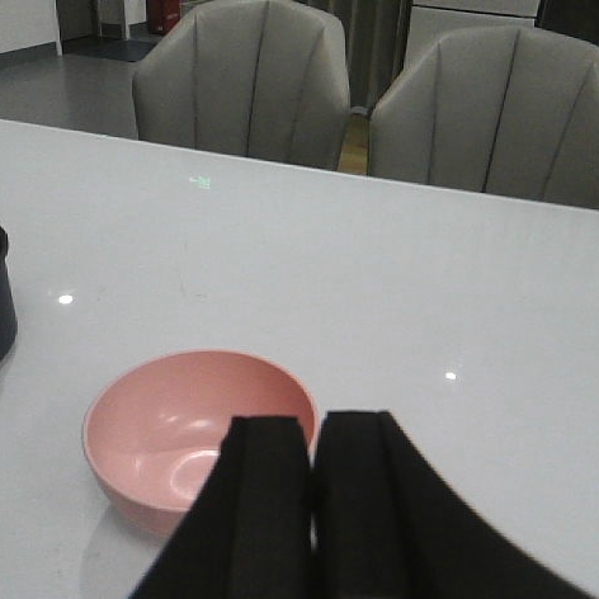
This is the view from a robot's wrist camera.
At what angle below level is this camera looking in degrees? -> 31
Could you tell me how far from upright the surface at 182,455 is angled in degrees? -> 77
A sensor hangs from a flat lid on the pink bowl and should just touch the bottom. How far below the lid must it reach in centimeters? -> 4.8
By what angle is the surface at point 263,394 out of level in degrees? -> 69
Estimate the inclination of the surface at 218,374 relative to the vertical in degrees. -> 24
